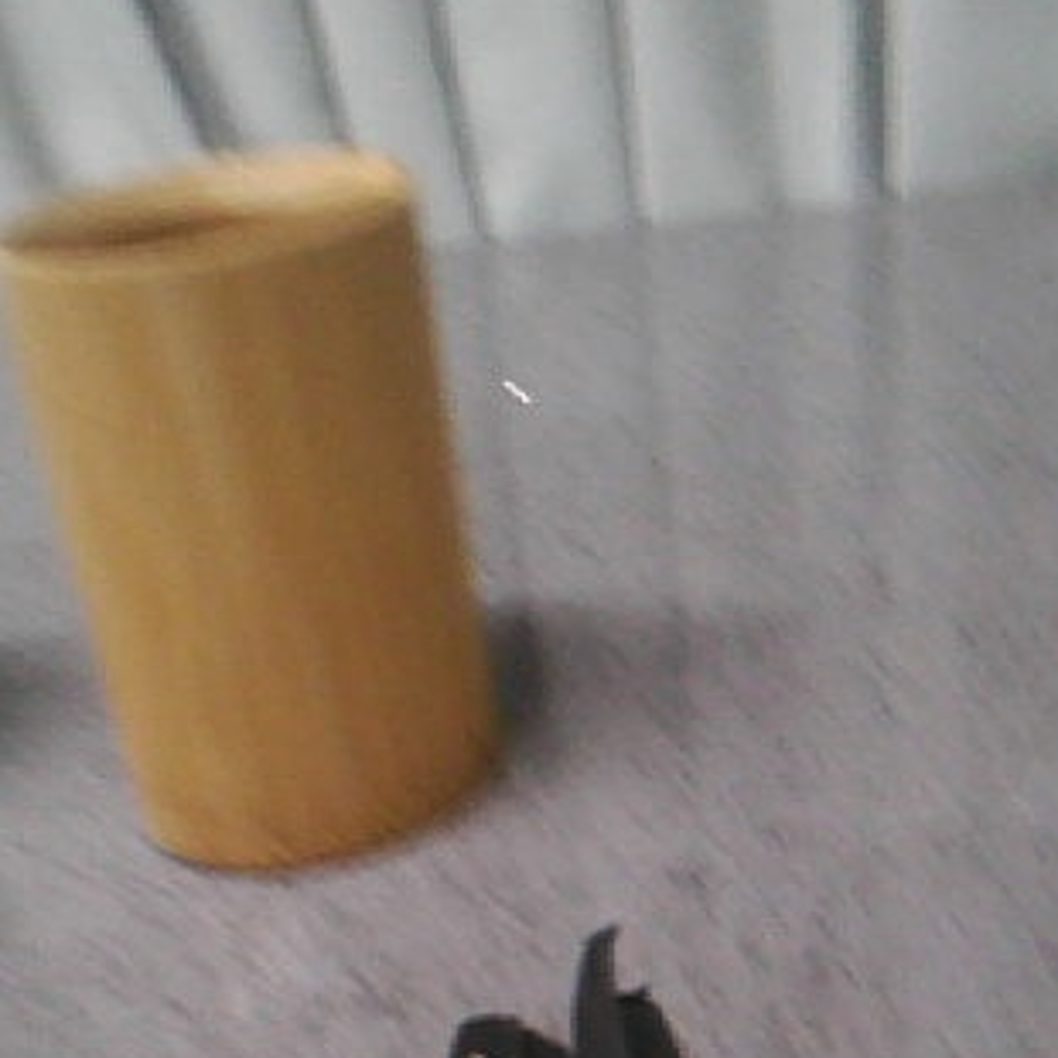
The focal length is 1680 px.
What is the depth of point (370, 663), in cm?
32.5
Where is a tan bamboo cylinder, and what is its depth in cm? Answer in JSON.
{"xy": [220, 319], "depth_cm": 28.7}
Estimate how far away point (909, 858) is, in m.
0.319
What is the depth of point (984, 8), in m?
0.689
